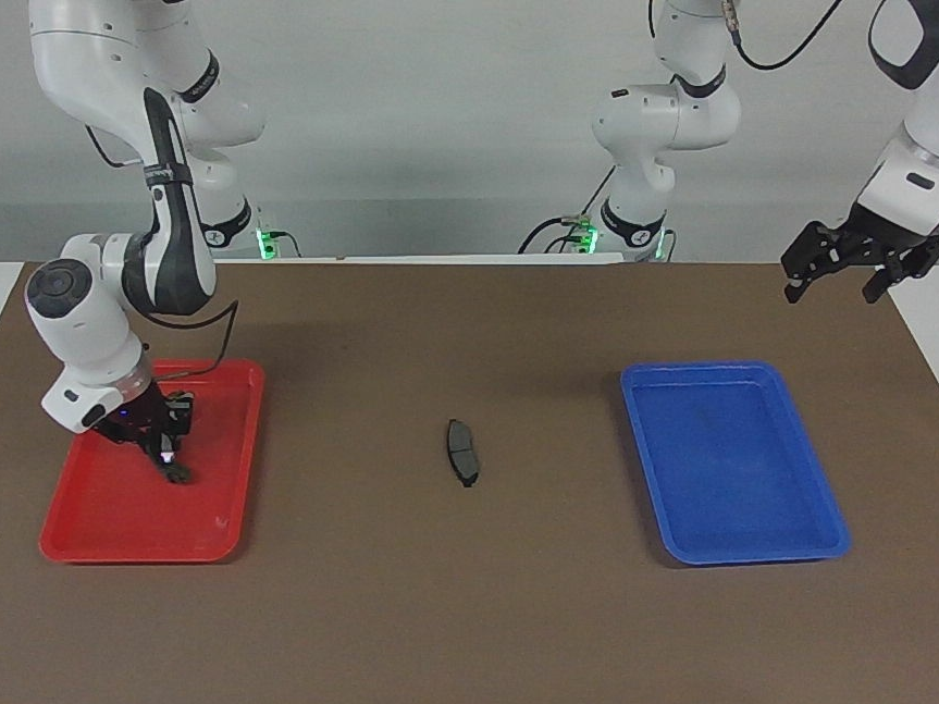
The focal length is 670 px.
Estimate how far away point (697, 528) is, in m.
0.943
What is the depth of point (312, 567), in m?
0.902
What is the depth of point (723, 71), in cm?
106.2
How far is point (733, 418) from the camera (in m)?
1.050
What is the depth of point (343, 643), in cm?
84.5
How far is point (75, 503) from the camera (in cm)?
93.8
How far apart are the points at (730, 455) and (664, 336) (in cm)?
23.8
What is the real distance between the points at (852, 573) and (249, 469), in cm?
85.3
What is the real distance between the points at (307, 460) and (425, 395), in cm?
21.5
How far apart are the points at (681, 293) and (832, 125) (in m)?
0.979
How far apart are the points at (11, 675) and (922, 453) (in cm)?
131.0
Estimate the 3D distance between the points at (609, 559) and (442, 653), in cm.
26.3
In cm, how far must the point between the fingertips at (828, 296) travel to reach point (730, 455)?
32.8
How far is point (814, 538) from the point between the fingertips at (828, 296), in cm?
37.0
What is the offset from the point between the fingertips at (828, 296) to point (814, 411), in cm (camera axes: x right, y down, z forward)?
16.1, 14.0, 30.7
